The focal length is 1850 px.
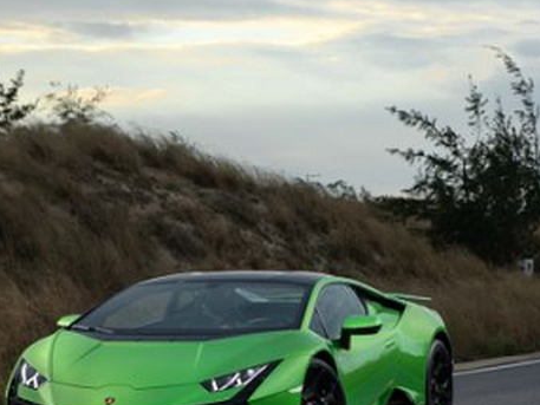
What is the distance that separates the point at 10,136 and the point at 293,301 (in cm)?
2986

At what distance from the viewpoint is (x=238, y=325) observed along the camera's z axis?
40.8 ft

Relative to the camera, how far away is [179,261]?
38.7 meters

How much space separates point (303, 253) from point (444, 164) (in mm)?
4010

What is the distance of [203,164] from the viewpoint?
4590cm

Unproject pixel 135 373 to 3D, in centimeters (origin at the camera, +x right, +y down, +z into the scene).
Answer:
(-83, 106, 1144)

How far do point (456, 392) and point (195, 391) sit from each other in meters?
7.98

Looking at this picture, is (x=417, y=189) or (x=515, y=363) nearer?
(x=515, y=363)

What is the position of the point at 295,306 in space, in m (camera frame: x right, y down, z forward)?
(0.18, 0.71, 12.67)

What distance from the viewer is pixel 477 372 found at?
2221 centimetres

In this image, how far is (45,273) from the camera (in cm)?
3158

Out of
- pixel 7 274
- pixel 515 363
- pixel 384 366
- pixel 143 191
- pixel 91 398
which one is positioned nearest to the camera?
pixel 91 398

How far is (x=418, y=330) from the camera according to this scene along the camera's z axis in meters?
14.2

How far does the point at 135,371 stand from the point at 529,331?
1764 centimetres

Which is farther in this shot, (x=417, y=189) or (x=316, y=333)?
(x=417, y=189)

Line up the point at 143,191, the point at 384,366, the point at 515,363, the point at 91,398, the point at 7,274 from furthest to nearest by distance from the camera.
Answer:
the point at 143,191 > the point at 7,274 > the point at 515,363 > the point at 384,366 > the point at 91,398

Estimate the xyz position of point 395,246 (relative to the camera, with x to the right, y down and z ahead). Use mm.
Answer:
(3026, 1058, 44770)

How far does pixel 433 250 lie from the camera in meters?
44.0

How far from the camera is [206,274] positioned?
1321 centimetres

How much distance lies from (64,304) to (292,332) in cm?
1008

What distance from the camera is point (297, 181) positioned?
4901 cm

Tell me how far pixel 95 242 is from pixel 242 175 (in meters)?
11.7

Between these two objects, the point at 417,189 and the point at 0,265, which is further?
the point at 417,189
